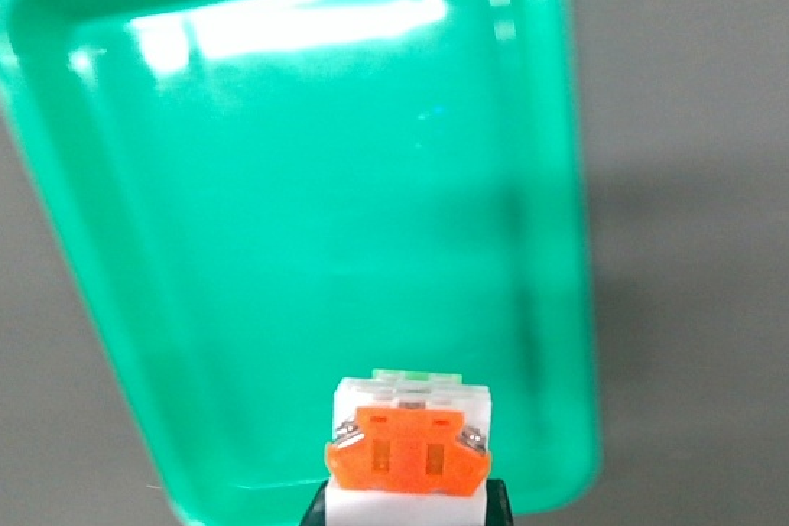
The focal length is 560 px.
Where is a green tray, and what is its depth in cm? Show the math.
Position in the image: (270, 231)
Opposite edges: (67, 261), (587, 224)
Size in the image = √((587 - 67)² + (261 - 224)²) = 521 px
Real size ≈ 26.9 cm
Distance = focal length × real size / size in the image = 560 × 26.9 / 521 = 28.9 cm
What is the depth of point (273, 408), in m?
0.35
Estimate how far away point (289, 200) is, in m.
0.30
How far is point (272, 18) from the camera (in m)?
0.27
